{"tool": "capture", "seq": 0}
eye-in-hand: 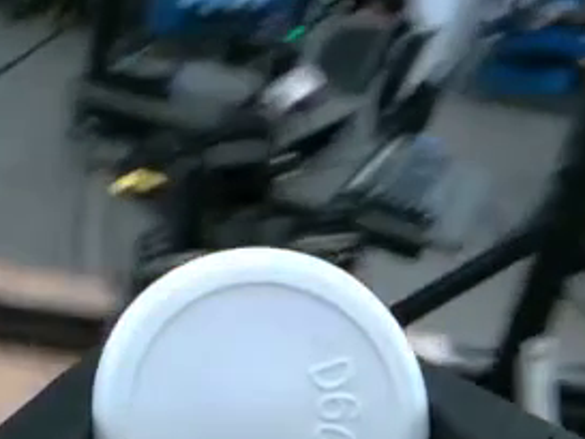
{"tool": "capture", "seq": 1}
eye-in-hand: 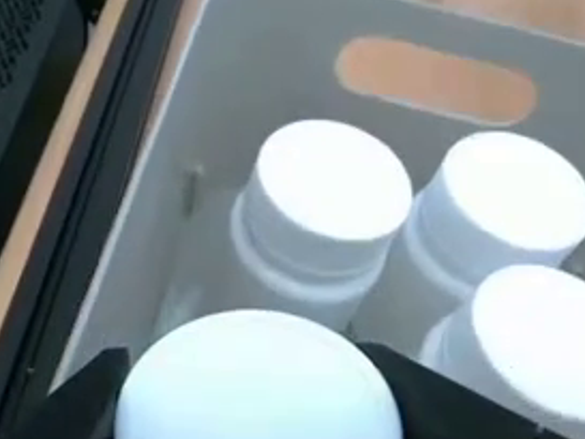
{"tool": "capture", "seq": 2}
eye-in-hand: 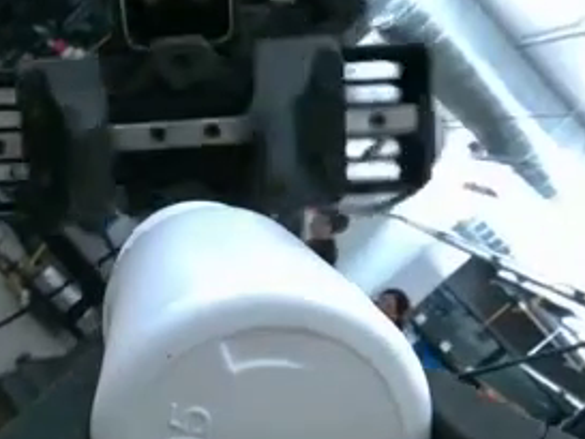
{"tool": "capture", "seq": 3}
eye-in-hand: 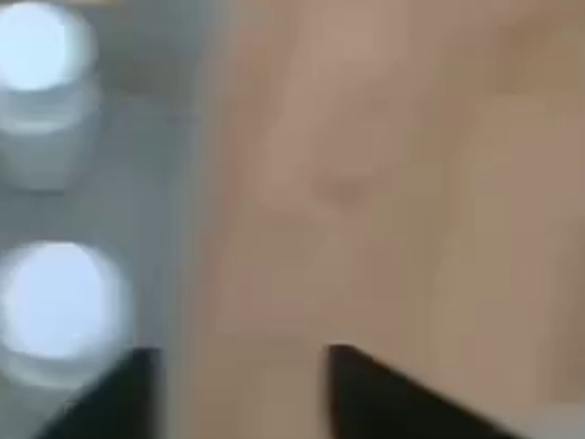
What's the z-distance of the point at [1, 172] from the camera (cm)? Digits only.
26.4
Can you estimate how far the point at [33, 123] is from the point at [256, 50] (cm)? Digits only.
13.2
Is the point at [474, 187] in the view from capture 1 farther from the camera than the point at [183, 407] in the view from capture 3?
No.
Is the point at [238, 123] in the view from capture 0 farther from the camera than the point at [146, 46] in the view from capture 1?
Yes.
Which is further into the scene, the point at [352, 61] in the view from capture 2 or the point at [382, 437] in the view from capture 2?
point at [352, 61] in the view from capture 2
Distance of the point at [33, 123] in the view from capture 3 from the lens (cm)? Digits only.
23.0
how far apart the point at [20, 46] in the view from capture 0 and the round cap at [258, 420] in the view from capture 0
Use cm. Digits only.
604.4
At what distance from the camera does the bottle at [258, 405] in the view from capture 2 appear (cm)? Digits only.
7.8
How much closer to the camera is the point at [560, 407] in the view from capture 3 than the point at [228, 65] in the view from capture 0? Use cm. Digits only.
119.9
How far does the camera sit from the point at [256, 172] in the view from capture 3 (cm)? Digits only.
30.3
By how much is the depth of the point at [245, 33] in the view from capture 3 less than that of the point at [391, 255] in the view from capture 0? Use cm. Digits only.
83.2
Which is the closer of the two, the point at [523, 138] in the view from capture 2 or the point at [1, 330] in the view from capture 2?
point at [1, 330] in the view from capture 2
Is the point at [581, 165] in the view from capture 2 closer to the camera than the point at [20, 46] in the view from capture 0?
Yes.
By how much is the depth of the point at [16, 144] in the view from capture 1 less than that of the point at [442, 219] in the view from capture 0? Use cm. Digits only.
57.7
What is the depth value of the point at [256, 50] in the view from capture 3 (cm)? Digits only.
33.2
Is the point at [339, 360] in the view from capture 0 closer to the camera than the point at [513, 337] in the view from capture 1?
Yes.
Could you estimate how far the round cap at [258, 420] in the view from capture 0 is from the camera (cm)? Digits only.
8.0
